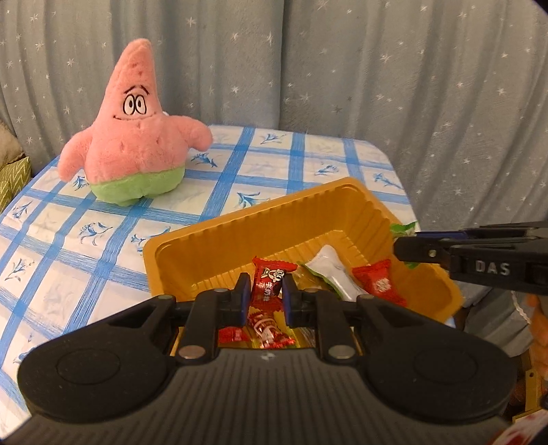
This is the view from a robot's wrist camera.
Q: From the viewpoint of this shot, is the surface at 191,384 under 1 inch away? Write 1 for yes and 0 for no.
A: 0
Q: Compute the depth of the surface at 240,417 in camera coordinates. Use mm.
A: The surface at 240,417 sits about 39 millimeters away.
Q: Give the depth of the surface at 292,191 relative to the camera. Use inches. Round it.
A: It's roughly 16 inches from the lens.
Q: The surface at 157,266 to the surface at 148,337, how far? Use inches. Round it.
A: They're about 7 inches apart.
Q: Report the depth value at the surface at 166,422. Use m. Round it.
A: Estimated at 0.04 meters.
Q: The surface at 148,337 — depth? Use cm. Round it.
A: I'd estimate 6 centimeters.
